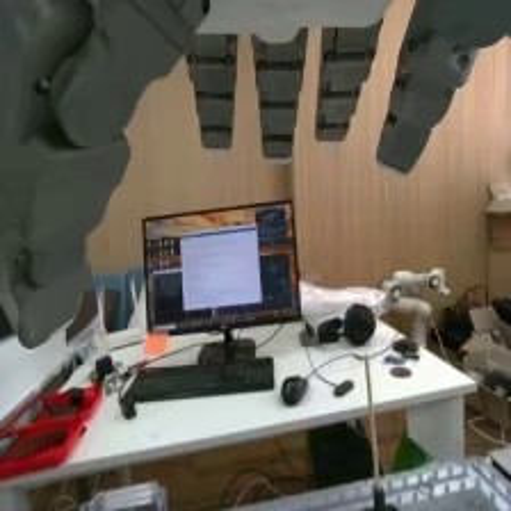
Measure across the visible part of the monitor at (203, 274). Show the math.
True size ≈ 51.9 cm
Opposite edges: (147, 280), (297, 266)
Apparent size = √((297 − 147)² + (280 − 266)²) = 151 px
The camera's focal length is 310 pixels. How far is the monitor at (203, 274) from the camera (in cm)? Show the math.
Distance from the camera = focal length × true size / apparent size = 310 × 51.9 / 151 = 106.5 cm
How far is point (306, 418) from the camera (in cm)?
74.0
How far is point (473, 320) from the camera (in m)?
2.31
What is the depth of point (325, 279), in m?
2.56
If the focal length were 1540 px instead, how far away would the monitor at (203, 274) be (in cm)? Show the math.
Distance from the camera = focal length × true size / apparent size = 1540 × 51.9 / 151 = 529.3 cm
